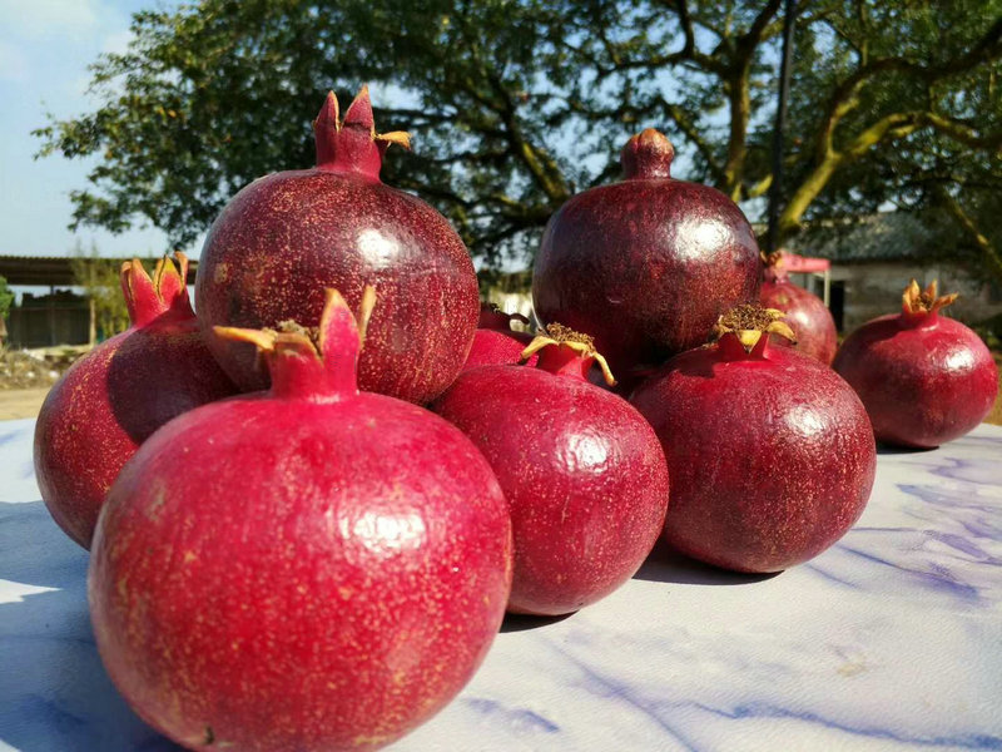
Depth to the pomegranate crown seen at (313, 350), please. 30.3 cm
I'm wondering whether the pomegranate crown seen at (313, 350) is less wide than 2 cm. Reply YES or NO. NO
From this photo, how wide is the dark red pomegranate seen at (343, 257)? 8.6 cm
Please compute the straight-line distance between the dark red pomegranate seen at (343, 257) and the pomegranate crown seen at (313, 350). 5.8 cm
